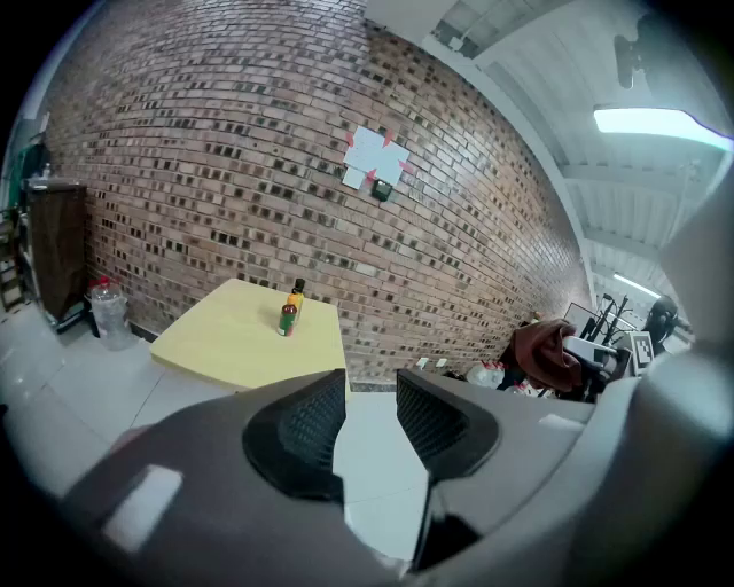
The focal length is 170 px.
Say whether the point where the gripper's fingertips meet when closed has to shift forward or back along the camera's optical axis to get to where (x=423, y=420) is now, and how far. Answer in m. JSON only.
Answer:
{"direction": "back", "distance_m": 0.038}

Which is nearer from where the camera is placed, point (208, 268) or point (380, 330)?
point (208, 268)

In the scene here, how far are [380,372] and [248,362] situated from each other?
43.28 inches

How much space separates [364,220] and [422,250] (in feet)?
1.300

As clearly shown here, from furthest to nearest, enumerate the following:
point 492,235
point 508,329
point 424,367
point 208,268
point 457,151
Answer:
point 508,329
point 424,367
point 492,235
point 457,151
point 208,268

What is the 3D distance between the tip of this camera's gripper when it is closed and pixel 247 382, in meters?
0.456

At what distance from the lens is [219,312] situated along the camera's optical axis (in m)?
0.527

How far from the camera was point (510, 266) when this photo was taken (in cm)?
127.6

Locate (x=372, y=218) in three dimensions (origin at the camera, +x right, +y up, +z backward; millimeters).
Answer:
(14, 364, -866)

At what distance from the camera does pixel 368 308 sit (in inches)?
41.92

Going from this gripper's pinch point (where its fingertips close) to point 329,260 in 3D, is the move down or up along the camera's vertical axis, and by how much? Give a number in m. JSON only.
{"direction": "up", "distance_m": 0.197}

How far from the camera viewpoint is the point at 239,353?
42.5cm

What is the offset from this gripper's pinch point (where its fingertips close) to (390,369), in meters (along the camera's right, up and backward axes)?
(0.165, -0.618, -1.224)

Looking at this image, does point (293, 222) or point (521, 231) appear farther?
point (521, 231)

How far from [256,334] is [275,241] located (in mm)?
479

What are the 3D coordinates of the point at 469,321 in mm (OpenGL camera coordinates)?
(872, -294, -1373)

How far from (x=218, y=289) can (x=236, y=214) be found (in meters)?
0.370

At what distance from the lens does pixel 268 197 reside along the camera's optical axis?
2.319 ft

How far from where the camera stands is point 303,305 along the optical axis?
0.848 m

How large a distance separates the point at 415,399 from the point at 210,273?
1.117 metres

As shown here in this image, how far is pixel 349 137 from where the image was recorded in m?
0.683

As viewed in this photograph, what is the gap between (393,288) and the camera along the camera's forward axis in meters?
1.054

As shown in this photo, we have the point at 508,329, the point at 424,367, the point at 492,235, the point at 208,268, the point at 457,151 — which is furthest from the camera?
the point at 508,329

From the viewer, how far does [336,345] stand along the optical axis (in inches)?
25.99

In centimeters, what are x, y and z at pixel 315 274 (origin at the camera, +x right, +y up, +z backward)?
(-28.7, 7.2, -90.5)

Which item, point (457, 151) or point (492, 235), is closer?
point (457, 151)

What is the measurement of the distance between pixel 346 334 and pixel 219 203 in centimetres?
103.3
